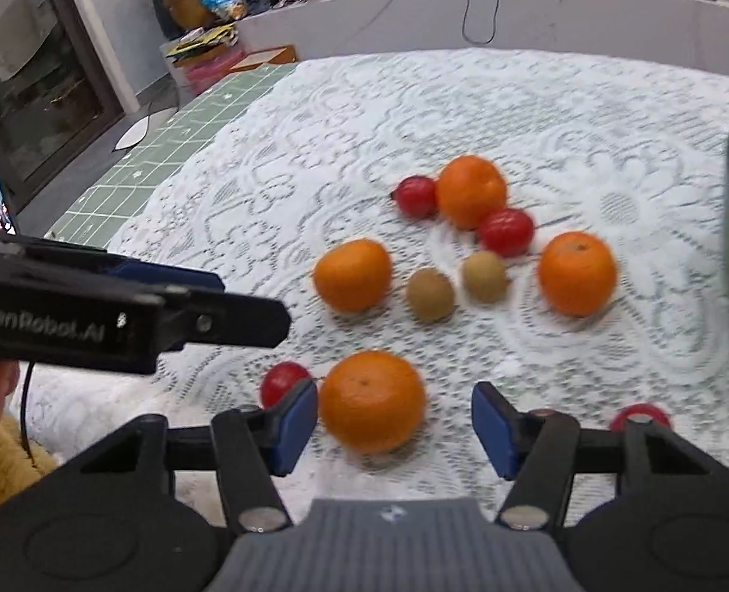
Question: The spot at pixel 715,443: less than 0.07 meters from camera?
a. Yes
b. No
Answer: b

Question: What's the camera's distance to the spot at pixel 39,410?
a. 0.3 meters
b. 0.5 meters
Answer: a

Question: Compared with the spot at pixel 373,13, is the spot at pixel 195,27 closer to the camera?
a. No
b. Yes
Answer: a

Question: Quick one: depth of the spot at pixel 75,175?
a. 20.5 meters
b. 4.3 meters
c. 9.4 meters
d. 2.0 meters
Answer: d

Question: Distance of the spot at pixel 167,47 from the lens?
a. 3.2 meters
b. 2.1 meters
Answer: b

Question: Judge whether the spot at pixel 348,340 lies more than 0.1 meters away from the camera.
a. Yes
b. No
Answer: a

